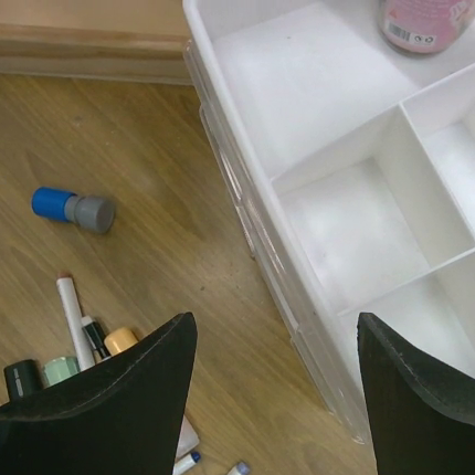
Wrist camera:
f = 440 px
1. Relative to the gripper, how far over to the left or right is the organiser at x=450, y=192? Reply in plain English.
Compared with the fingertips, the organiser sits off to the side by 6.4 cm right.
2. Relative to the gripper, how far over to the left or right is the bottle at x=418, y=25? Reply in plain English.
Compared with the fingertips, the bottle at x=418, y=25 sits off to the side by 6.5 cm right.
3. From where this photo was taken, how far away is the organiser? Reply in plain English.
The camera sees the organiser at a depth of 15.8 cm.
